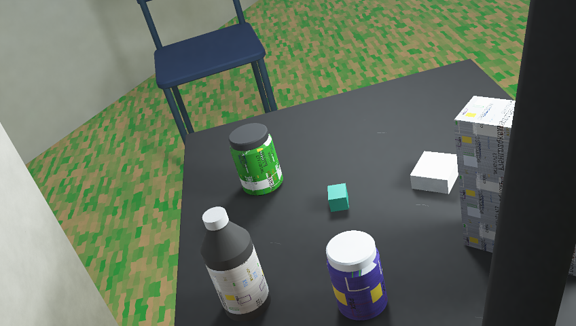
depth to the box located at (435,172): 88.9 centimetres.
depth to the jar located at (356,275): 67.2 centimetres.
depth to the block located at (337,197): 89.8 centimetres.
